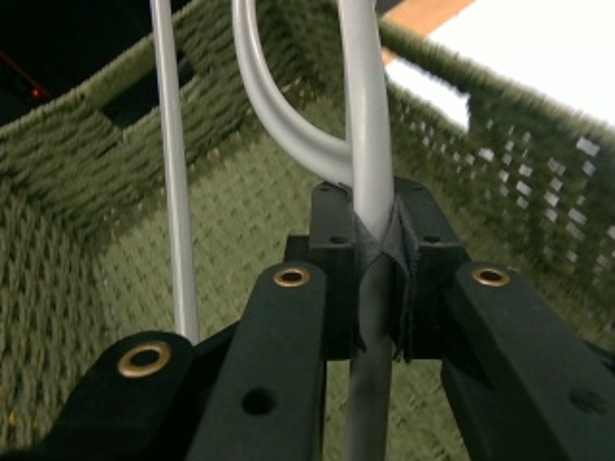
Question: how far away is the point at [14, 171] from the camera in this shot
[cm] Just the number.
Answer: 34.2

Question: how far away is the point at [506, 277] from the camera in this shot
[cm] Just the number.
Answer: 7.4

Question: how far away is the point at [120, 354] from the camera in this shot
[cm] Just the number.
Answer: 6.4

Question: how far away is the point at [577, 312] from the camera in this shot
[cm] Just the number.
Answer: 20.3

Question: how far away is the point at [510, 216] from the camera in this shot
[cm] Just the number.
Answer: 21.3

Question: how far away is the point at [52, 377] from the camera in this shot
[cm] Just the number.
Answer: 24.6

